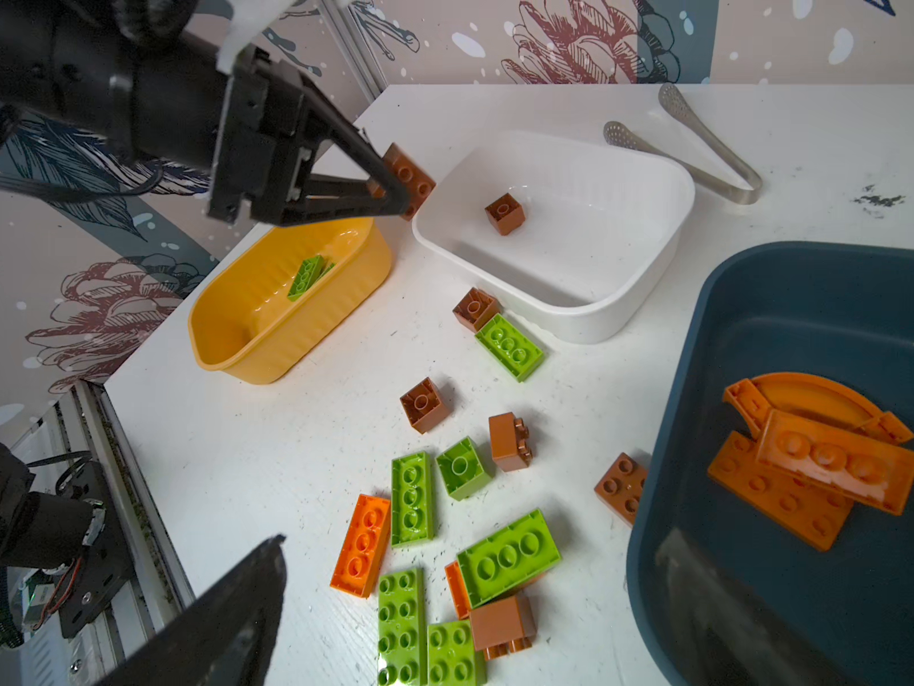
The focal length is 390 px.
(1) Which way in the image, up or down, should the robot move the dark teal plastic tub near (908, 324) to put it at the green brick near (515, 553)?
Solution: down
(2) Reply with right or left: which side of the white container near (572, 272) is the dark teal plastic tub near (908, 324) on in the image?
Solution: right
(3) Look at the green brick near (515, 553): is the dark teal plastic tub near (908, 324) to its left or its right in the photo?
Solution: right
